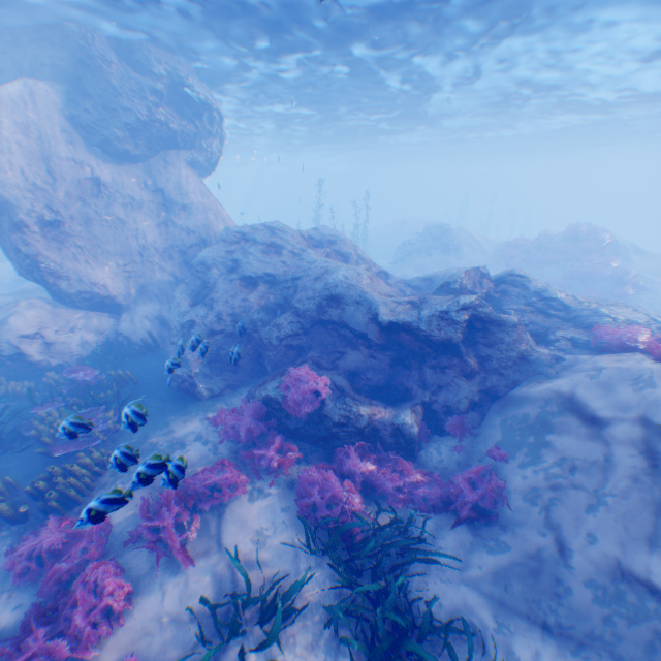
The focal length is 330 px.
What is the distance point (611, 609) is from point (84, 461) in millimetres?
10208

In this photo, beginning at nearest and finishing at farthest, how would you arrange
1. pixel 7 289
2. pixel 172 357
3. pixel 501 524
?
pixel 501 524 → pixel 172 357 → pixel 7 289

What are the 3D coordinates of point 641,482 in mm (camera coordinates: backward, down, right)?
(-5508, 2539, 5189)

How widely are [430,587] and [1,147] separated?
17.4m

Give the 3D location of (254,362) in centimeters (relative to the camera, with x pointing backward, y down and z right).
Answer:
(-1084, 103, -249)

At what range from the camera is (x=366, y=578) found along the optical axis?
596cm

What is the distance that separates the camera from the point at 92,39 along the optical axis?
1250 cm

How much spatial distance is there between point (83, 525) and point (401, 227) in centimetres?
4292

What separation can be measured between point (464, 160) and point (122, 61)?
52953 millimetres

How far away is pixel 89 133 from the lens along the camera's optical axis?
13133 mm

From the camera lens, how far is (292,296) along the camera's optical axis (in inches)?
433

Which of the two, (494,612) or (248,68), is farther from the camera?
(248,68)

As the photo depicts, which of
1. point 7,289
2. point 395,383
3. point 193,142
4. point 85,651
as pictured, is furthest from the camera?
point 7,289

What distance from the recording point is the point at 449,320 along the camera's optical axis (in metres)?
8.48

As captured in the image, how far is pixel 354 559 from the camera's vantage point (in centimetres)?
625

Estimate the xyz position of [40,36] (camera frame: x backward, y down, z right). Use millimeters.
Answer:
(-12430, -11051, -10895)

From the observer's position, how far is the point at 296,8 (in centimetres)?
1159

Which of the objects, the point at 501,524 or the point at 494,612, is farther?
the point at 501,524

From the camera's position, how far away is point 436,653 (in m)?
4.96

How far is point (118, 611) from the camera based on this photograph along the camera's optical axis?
17.8ft

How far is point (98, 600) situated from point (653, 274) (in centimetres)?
3072

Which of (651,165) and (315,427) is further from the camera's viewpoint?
(651,165)

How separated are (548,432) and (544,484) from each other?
1.12 meters
